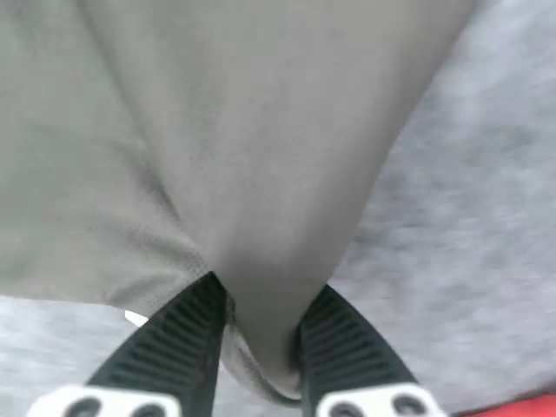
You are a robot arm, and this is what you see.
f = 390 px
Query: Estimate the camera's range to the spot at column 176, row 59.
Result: 127 mm.
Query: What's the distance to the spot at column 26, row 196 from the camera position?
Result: 148 mm.
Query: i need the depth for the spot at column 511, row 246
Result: 164 mm.
